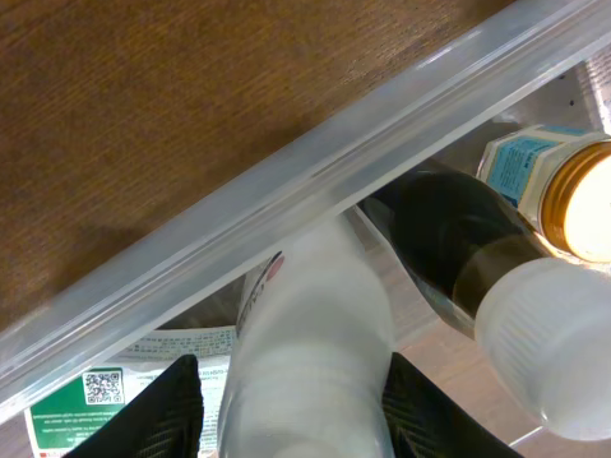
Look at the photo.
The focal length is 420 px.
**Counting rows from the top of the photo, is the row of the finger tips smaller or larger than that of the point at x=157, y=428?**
smaller

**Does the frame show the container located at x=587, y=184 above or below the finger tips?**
above

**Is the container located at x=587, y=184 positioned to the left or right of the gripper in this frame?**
right

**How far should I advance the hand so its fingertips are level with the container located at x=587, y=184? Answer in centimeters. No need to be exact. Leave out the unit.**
5

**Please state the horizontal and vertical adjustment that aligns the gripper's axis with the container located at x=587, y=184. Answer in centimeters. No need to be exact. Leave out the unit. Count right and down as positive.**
9, -3

